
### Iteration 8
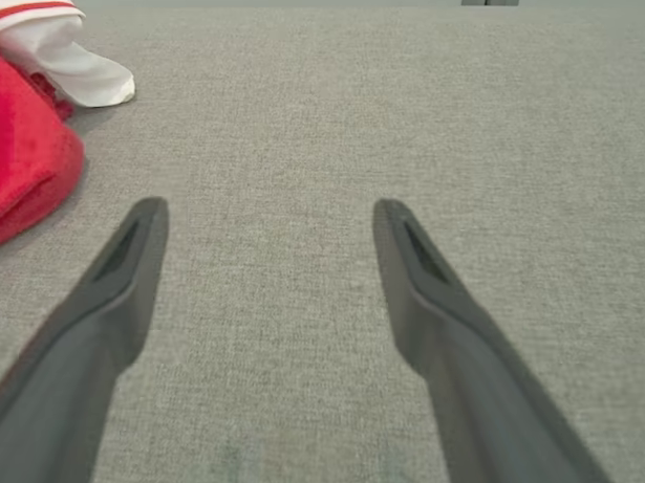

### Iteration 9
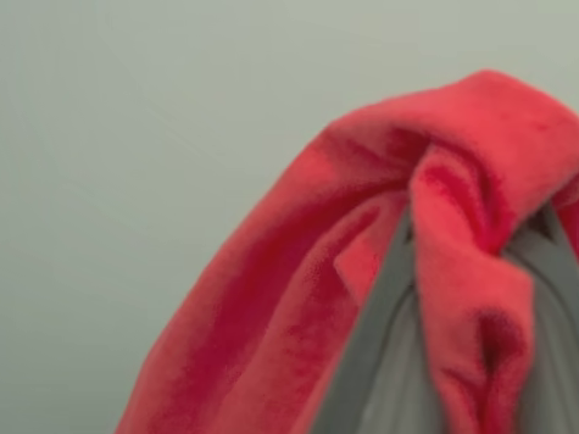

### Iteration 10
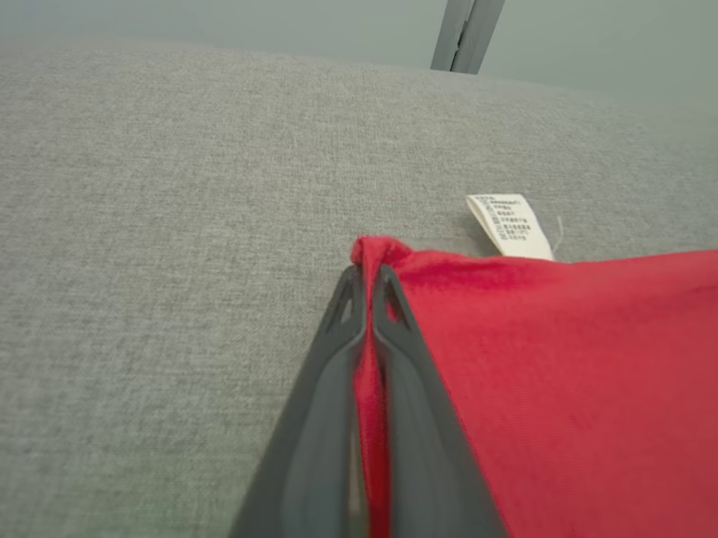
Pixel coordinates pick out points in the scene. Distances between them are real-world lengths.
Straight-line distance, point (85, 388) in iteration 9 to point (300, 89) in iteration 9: 38.4 centimeters.
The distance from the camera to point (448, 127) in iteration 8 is 26.5 centimeters.
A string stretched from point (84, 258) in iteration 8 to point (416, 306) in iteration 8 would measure 16.5 centimeters.
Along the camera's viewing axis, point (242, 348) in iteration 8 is 18.1 centimeters out.
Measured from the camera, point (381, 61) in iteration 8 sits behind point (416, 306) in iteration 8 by 23.3 centimeters.
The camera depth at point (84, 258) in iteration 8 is 20.4 centimeters.
